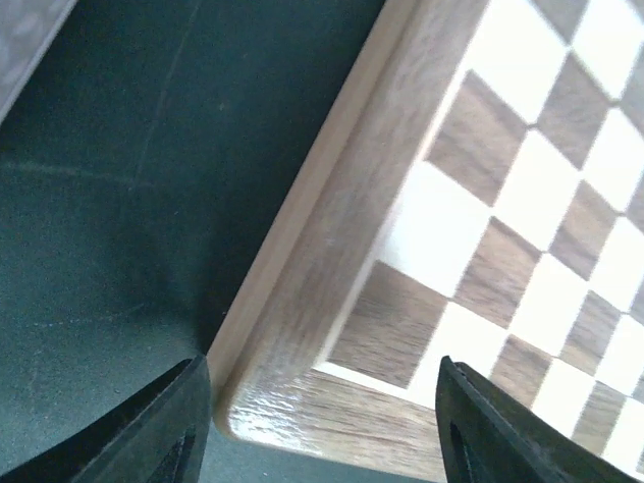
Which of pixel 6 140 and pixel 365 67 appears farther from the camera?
pixel 365 67

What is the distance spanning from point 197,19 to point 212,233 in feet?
0.183

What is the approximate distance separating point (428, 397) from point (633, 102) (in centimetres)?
12.8

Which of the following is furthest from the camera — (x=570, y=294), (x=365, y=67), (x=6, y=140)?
(x=570, y=294)

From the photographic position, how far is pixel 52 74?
0.299 ft

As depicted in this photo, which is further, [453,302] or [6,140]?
[453,302]

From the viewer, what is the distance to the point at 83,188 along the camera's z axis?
97 millimetres

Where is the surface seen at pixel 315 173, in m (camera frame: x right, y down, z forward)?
(-0.002, -0.017, 0.102)

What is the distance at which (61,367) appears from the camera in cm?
10.1

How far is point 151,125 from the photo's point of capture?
0.333ft

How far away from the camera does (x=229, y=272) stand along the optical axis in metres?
0.115

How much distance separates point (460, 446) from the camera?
8.1 cm

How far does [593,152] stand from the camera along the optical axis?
13.8cm

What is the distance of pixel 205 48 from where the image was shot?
10.4 cm

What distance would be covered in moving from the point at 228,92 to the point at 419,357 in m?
0.093

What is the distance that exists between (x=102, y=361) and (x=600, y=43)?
0.180 metres

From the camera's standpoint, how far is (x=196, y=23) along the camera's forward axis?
0.336ft

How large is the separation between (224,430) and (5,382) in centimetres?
5.5

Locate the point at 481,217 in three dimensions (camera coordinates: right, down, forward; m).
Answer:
(0.048, -0.007, 0.120)

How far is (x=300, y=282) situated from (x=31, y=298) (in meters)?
0.065

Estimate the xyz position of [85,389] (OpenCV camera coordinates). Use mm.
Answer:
(-62, 39, 104)

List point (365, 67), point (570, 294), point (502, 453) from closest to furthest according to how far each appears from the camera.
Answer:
point (502, 453)
point (365, 67)
point (570, 294)

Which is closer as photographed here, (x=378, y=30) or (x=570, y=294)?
(x=378, y=30)
